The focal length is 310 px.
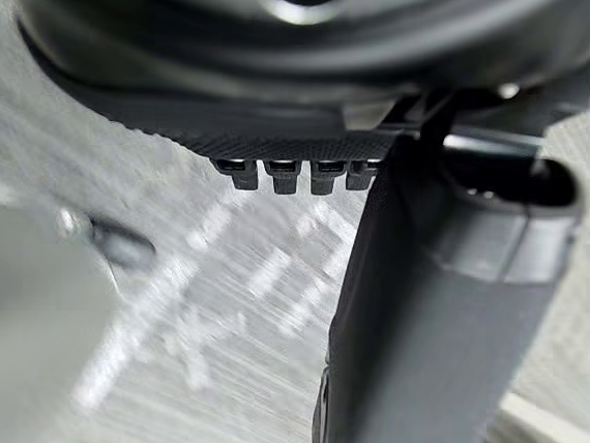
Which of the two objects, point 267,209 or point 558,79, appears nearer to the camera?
point 558,79

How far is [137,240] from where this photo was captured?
21.43 inches

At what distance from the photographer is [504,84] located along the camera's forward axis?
0.148 ft

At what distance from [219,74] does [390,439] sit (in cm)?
7.5

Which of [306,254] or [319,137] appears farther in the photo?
[306,254]

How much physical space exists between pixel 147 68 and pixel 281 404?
0.760m

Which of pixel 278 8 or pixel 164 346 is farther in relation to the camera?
pixel 164 346

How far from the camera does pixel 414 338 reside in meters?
0.050

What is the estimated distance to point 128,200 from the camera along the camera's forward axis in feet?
1.766

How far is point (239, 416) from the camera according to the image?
2.097 feet

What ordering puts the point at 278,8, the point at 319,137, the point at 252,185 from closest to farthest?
the point at 278,8 < the point at 319,137 < the point at 252,185

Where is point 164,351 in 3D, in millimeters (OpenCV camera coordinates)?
(-248, 246, 576)

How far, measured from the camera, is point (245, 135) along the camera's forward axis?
68mm

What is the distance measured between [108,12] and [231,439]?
0.780 m

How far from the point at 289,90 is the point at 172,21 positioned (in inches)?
0.69

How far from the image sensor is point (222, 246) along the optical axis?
0.598 m

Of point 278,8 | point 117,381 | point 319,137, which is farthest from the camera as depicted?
point 117,381

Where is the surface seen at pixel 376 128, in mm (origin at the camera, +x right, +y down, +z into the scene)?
(16, -18, 62)

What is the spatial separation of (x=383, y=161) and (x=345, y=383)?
0.048 meters

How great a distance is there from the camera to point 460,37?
4.1 centimetres

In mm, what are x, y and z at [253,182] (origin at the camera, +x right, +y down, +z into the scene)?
(-17, -16, 129)

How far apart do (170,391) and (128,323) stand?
6.37 inches

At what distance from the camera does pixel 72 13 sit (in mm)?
44
